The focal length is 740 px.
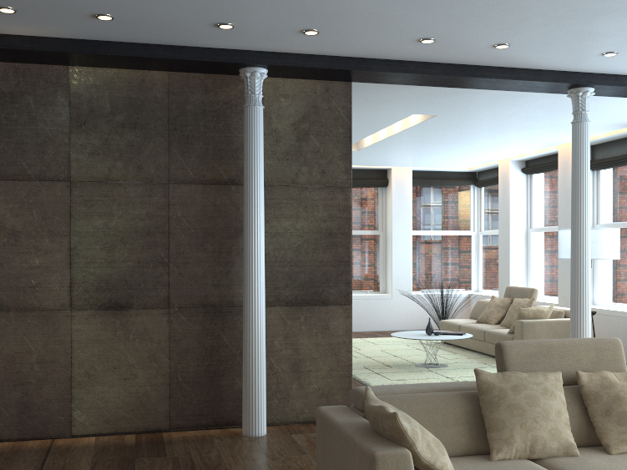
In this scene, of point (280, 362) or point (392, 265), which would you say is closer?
point (280, 362)

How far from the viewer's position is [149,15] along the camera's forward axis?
4890 mm

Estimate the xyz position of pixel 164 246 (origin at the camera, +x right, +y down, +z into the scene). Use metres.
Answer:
(-1.20, 0.09, 5.95)

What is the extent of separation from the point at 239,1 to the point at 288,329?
273 cm

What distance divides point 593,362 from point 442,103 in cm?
412

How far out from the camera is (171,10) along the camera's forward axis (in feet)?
15.7

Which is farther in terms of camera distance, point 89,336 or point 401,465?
point 89,336

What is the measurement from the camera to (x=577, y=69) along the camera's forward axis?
6.33m

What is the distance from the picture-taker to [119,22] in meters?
5.03

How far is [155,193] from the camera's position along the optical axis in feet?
19.5

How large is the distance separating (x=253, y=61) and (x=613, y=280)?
6.83m

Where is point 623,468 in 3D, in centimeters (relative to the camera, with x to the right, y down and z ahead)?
(151, 114, 356)

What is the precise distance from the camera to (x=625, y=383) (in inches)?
160

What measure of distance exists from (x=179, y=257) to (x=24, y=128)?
5.01 ft

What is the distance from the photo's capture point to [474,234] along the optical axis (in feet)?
47.1

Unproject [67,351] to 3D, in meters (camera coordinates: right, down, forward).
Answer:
(-1.92, 0.90, 5.75)

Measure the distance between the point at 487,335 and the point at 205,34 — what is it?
6374 mm

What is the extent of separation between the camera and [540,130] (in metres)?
9.47

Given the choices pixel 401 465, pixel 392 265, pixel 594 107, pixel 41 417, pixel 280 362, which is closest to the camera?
pixel 401 465

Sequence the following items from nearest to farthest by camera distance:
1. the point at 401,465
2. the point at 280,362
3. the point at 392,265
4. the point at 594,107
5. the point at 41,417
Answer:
the point at 401,465 → the point at 41,417 → the point at 280,362 → the point at 594,107 → the point at 392,265

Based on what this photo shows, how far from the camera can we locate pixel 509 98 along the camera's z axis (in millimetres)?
7486

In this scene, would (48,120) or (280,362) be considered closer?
(48,120)

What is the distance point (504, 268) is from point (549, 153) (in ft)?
7.10
